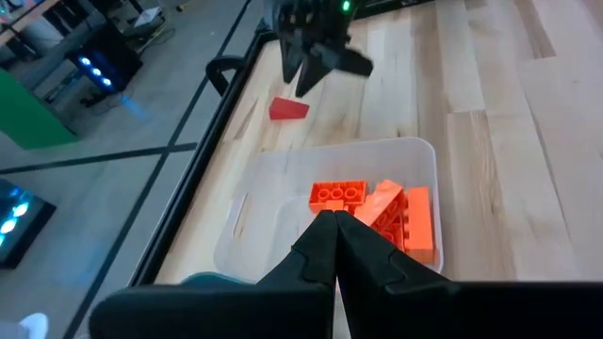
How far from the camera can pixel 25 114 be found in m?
2.718

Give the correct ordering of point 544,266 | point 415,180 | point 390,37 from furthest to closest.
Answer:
point 390,37 > point 415,180 > point 544,266

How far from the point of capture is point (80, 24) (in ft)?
10.442

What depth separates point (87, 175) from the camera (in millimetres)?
2418

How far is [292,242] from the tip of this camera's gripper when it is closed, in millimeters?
254

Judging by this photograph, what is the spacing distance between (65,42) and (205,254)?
3698 millimetres

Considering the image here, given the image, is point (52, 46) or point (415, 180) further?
point (52, 46)

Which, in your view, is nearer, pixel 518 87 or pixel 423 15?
pixel 518 87

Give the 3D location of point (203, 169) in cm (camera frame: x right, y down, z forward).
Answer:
(-16.4, -0.4, 49.2)

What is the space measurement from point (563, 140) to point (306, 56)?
299 millimetres

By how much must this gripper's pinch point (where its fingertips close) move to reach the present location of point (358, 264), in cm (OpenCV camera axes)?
(0.3, 0.3, -3.8)

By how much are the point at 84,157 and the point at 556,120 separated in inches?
124.44

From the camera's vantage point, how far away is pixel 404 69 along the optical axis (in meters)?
0.468

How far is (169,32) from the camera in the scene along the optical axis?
382.0 centimetres

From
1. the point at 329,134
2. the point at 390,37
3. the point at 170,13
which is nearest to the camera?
the point at 329,134

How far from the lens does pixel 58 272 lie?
5.981 feet

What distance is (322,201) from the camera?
0.343 m

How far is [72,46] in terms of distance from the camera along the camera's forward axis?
294.8 centimetres

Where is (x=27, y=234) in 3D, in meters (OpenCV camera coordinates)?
(-1.942, 0.431, 2.118)

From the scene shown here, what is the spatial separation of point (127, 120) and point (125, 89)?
666 millimetres

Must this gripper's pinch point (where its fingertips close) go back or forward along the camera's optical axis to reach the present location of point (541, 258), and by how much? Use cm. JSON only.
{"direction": "forward", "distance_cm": 14.8}

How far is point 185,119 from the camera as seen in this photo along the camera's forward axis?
240.9cm

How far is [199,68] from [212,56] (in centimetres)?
17.6

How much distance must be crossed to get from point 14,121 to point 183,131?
1802mm

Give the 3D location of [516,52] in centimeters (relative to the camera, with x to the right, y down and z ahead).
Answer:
(28.6, -16.2, 40.6)

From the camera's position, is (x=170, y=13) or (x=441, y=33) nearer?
(x=441, y=33)

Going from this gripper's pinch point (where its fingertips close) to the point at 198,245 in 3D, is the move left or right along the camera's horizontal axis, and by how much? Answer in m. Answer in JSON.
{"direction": "left", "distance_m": 0.151}
